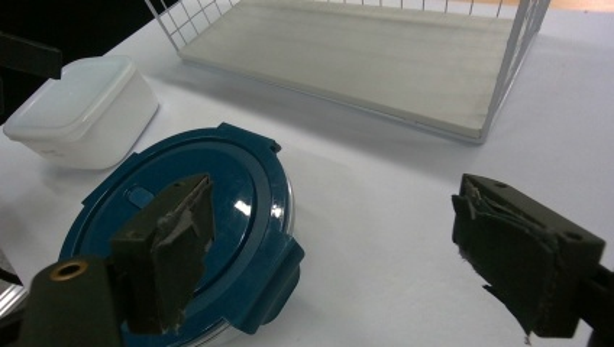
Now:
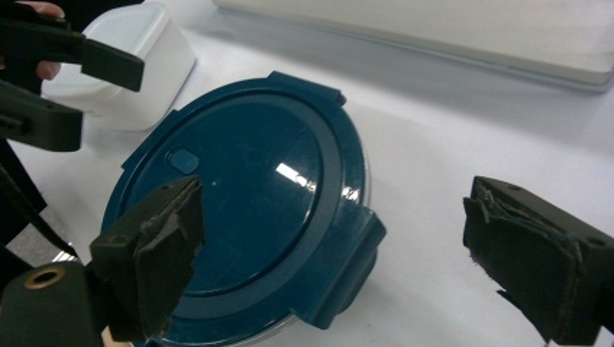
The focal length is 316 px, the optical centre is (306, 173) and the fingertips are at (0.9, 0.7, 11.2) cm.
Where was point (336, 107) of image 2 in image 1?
[270, 154]
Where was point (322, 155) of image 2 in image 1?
[256, 192]
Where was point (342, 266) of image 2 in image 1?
[266, 281]
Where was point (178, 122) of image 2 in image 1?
[138, 163]
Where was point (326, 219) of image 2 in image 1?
[256, 242]
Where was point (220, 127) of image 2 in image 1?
[174, 169]
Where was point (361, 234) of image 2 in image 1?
[281, 256]
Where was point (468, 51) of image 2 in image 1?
[385, 108]
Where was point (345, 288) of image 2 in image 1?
[269, 300]
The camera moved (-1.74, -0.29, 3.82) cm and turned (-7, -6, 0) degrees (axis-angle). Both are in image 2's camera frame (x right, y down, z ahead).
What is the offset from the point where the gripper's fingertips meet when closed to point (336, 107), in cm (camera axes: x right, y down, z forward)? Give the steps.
In image 1: (270, 154)
Lens distortion: small
Corrected for the turn = (270, 154) rotated by (7, 6, 0) degrees = (303, 115)
Parallax in x = 303 - 336 = -33 px
Pixels from centre = 303 - 306 = -3 px
Depth = (focal length · move right - pixels from centre · move ahead) / parallax = (316 · (-1.74) - (-3) · 3.82) / (-33) = (-549.84 - (-11.46)) / (-33) = -538.38 / (-33) = 16.3 cm
Right of the camera = (x - centre x) · depth / focal length = (336 - 306) · 16.3 / 316 = 1.5 cm
Down from the camera = (y - centre y) · depth / focal length = (107 - 173) · 16.3 / 316 = -3.4 cm
Offset = (right, down, depth) - fingertips = (1.5, -3.4, 16.3) - (0.9, 0.7, 11.2) = (0.6, -4.1, 5.1) cm
Would the fingertips close on that exact spot? no
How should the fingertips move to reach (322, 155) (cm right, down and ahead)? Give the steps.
In image 1: (256, 192)
Lens distortion: small
Corrected for the turn = (256, 192) rotated by (7, 6, 0) degrees = (290, 153)
Parallax in x = 290 - 322 = -32 px
Pixels from centre = 290 - 306 = -16 px
Depth = (focal length · move right - pixels from centre · move ahead) / parallax = (316 · (-1.74) - (-16) · 3.82) / (-32) = (-549.84 - (-61.12)) / (-32) = -488.72 / (-32) = 15.3 cm
Right of the camera = (x - centre x) · depth / focal length = (322 - 306) · 15.3 / 316 = 0.8 cm
Down from the camera = (y - centre y) · depth / focal length = (155 - 173) · 15.3 / 316 = -0.9 cm
Offset = (right, down, depth) - fingertips = (0.8, -0.9, 15.3) - (0.9, 0.7, 11.2) = (-0.1, -1.6, 4.1) cm
Would the fingertips close on that exact spot? no
